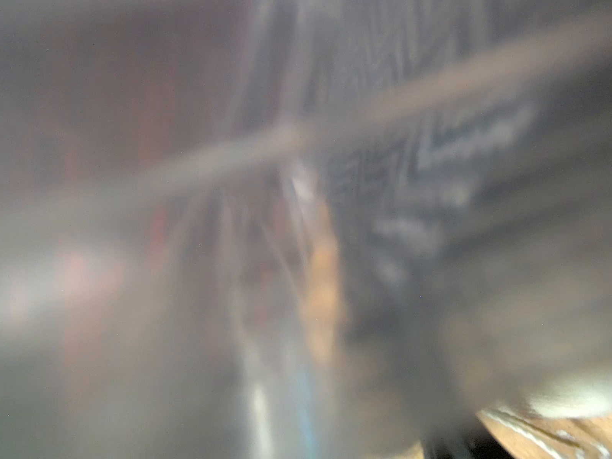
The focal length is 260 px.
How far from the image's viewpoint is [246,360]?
0.216 metres

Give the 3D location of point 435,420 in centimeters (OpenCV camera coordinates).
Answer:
(8.7, 11.8, 16.6)

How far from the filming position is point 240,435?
213mm

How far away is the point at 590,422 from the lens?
4.60 inches

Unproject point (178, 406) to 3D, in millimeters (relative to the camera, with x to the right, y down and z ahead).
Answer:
(-107, 139, 226)

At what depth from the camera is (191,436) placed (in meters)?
0.070

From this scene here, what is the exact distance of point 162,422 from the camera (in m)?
0.227

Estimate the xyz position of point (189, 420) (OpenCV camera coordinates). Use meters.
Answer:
(-0.031, 0.049, 0.073)

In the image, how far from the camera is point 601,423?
114 mm

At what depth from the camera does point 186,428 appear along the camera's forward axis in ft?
0.230

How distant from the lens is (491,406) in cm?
15.2

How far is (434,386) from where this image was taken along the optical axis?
17.0cm
